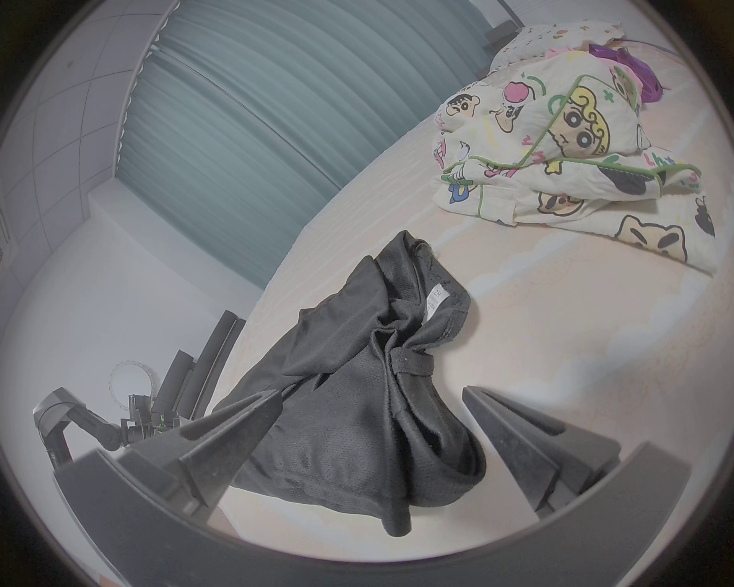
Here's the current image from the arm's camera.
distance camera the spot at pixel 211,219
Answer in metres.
1.670 metres
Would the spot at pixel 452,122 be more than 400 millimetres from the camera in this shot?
No
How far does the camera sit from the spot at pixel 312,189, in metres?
1.505 metres
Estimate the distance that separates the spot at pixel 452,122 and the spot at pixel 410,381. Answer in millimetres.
272 millimetres
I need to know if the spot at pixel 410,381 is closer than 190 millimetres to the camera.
Yes
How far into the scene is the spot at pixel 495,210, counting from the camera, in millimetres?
136 millimetres
